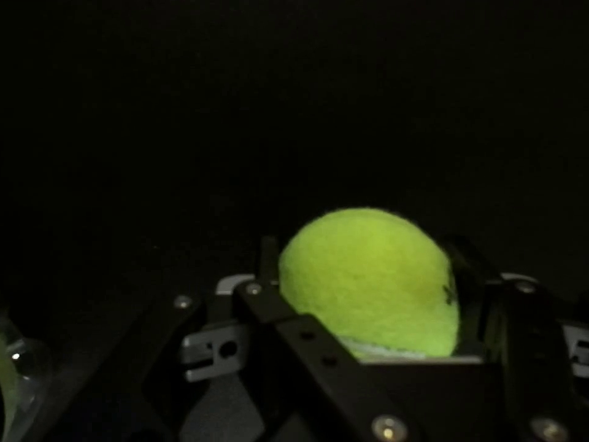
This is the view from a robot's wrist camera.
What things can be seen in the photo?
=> A tennis ball, a black gripper, and part of a clear object
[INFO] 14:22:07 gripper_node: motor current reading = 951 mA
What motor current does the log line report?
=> 951 mA
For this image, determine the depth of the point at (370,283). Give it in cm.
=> 13.8 cm
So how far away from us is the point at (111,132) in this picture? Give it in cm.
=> 18.4 cm
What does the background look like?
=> Dark, almost black
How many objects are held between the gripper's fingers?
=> One
